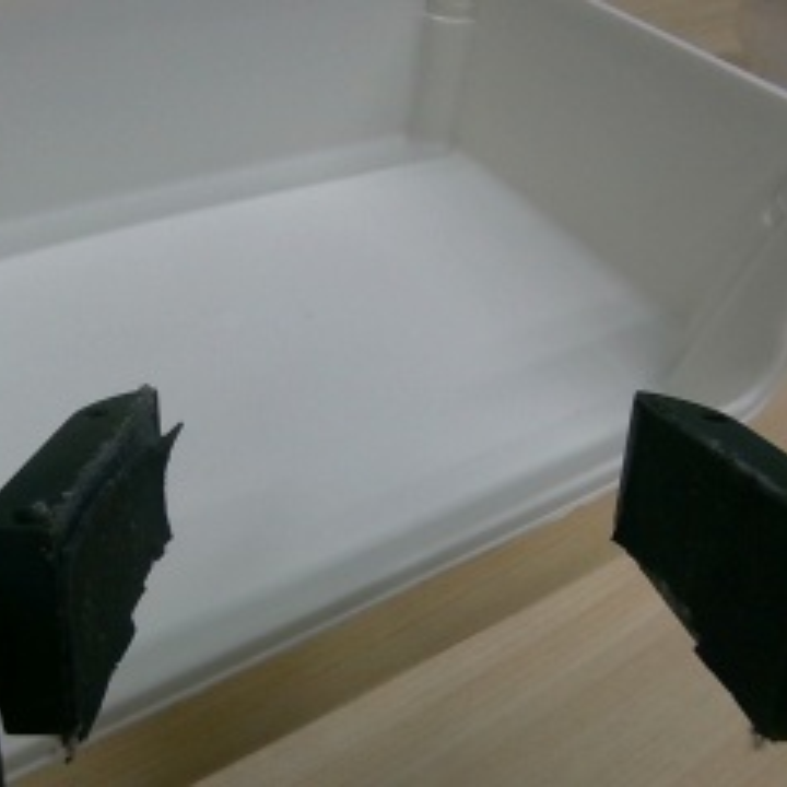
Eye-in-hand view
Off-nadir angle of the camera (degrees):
44
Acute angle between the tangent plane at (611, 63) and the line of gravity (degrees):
5
